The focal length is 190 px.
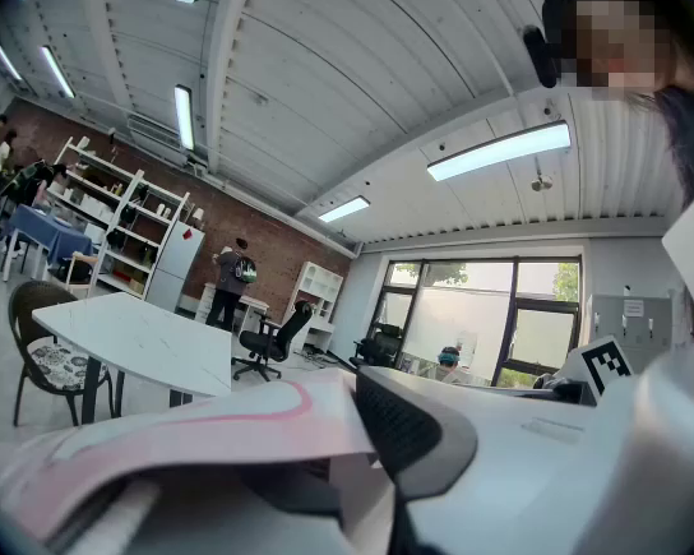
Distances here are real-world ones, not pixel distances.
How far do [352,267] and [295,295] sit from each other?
1.709m

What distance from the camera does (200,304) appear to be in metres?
2.811

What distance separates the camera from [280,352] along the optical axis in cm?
207.9

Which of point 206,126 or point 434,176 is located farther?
point 206,126

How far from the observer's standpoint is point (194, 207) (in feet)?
10.052

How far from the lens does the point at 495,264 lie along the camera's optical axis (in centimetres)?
265.9

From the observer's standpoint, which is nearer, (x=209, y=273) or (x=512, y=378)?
(x=512, y=378)

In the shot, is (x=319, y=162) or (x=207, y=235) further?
(x=207, y=235)

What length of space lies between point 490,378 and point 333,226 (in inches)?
164.96

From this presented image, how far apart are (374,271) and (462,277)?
6.297 feet

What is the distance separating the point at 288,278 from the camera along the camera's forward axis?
4.300 metres

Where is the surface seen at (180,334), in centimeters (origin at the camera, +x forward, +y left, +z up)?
(69.3, 75.9, -26.2)

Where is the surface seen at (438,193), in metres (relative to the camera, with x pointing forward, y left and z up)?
(2.297, -1.210, 1.121)

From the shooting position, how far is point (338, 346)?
4.339 meters

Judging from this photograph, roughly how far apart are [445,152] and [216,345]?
2.479 metres

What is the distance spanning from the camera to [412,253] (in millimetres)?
3786

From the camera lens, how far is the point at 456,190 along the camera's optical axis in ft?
6.969

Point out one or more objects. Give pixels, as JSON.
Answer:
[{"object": "cloth", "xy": [177, 442]}]
